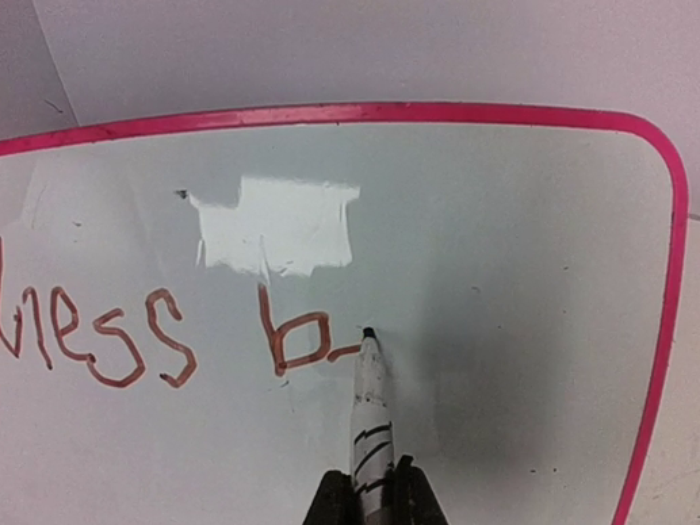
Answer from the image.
Need the farther of the spot at (494,79) and the spot at (12,460) from the camera.
A) the spot at (494,79) B) the spot at (12,460)
A
Need the farther of the spot at (125,472) and the spot at (20,103) from the camera.
A) the spot at (125,472) B) the spot at (20,103)
B
Need the farther of the spot at (595,448) and the spot at (14,117) from the camera.
A) the spot at (14,117) B) the spot at (595,448)
A
Give me the range from the camera to the spot at (637,53).
A) 113.5 centimeters B) 65.3 centimeters C) 37.6 centimeters D) 197.1 centimeters
C
Give the 3D distance separating the spot at (20,103) and the spot at (125,472).
A) 76.9 centimeters B) 35.6 centimeters C) 166.1 centimeters
A
